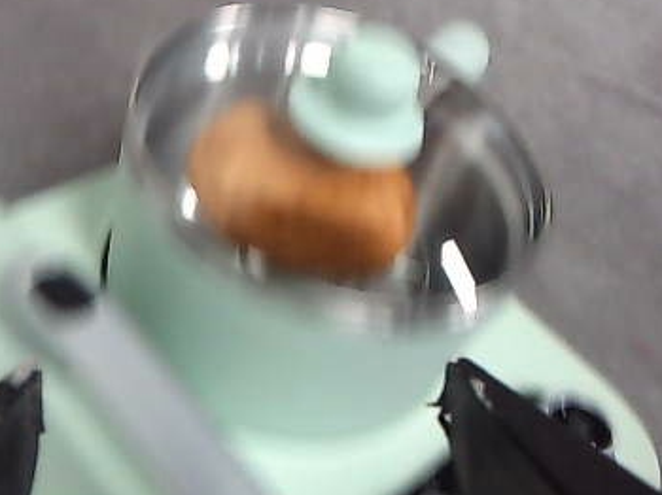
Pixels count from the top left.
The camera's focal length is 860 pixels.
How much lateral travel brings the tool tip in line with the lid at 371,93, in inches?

Right: 1.6 in

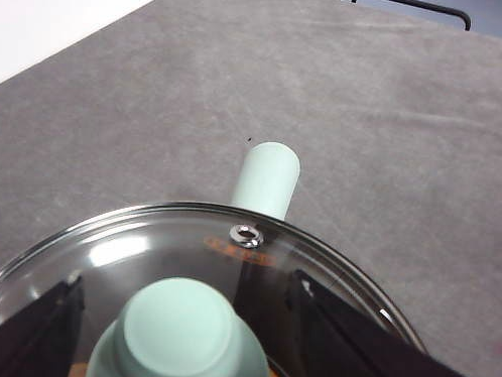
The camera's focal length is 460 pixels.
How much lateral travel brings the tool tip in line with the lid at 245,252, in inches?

Right: 0.9 in

